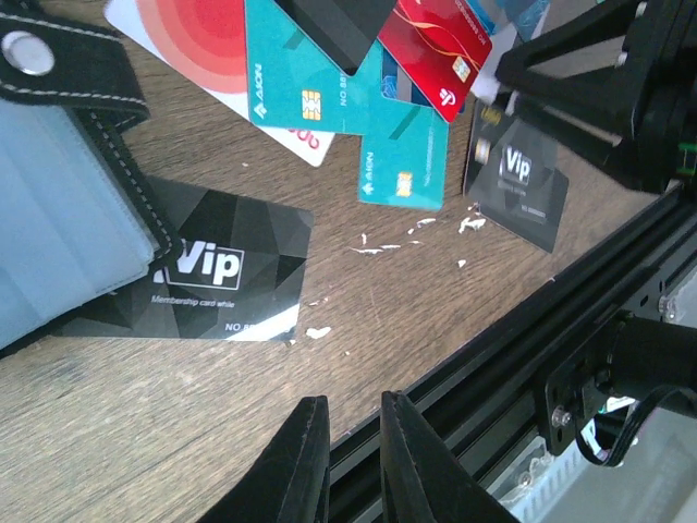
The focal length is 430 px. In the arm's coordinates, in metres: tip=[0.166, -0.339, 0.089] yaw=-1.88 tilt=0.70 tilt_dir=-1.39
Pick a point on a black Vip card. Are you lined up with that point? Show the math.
Black Vip card: pixel (229, 272)
Going straight down, the gripper lands at: (225, 337)
Error right in the image ≈ 0.003 m
Error up in the image ≈ 0.024 m
Image right, in the arm's axes = (cos(yaw), sin(yaw)) = (cos(-1.88), sin(-1.88)) = (-0.304, -0.953)
Image up, in the arm's axes = (-sin(yaw), cos(yaw)) = (0.953, -0.304)
Move = error right × image right + error up × image up = 0.003 × (-0.304, -0.953) + 0.024 × (0.953, -0.304) = (0.022, -0.010) m
New position = tip + move = (0.166, -0.339) + (0.022, -0.010) = (0.188, -0.349) m
Length of the move = √(0.022² + (-0.010)²) = 0.024 m
Lined up (within 0.02 m)? 0.024 ≥ 0.02, so no
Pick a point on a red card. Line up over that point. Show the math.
Red card: pixel (441, 44)
Going straight down, the gripper lands at: (225, 337)
Error right in the image ≈ 0.110 m
Error up in the image ≈ 0.125 m
Image right, in the arm's axes = (cos(yaw), sin(yaw)) = (cos(-1.88), sin(-1.88)) = (-0.304, -0.953)
Image up, in the arm's axes = (-sin(yaw), cos(yaw)) = (0.953, -0.304)
Move = error right × image right + error up × image up = 0.110 × (-0.304, -0.953) + 0.125 × (0.953, -0.304) = (0.086, -0.143) m
New position = tip + move = (0.166, -0.339) + (0.086, -0.143) = (0.252, -0.482) m
Length of the move = √(0.086² + (-0.143)²) = 0.167 m
Lined up already (within 0.02 m)? 0.167 ≥ 0.02, so no
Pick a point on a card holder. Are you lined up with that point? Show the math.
Card holder: pixel (54, 207)
Going straight down, the gripper lands at: (225, 337)
Error right in the image ≈ -0.049 m
Error up in the image ≈ 0.048 m
Image right, in the arm's axes = (cos(yaw), sin(yaw)) = (cos(-1.88), sin(-1.88)) = (-0.304, -0.953)
Image up, in the arm's axes = (-sin(yaw), cos(yaw)) = (0.953, -0.304)
Move = error right × image right + error up × image up = -0.049 × (-0.304, -0.953) + 0.048 × (0.953, -0.304) = (0.061, 0.032) m
New position = tip + move = (0.166, -0.339) + (0.061, 0.032) = (0.227, -0.307) m
Length of the move = √(0.061² + 0.032²) = 0.069 m
Lined up (within 0.02 m)? 0.069 ≥ 0.02, so no
